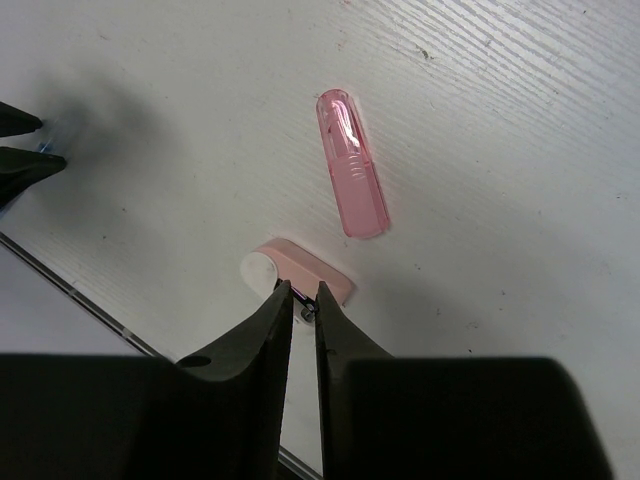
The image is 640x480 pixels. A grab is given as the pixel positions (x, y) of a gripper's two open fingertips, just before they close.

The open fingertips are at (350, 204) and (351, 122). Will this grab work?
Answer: No

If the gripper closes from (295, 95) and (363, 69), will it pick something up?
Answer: No

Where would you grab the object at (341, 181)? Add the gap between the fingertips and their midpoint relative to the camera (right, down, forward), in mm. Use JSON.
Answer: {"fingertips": [[315, 176], [390, 153]], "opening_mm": 47, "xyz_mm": [18, -47, 229]}

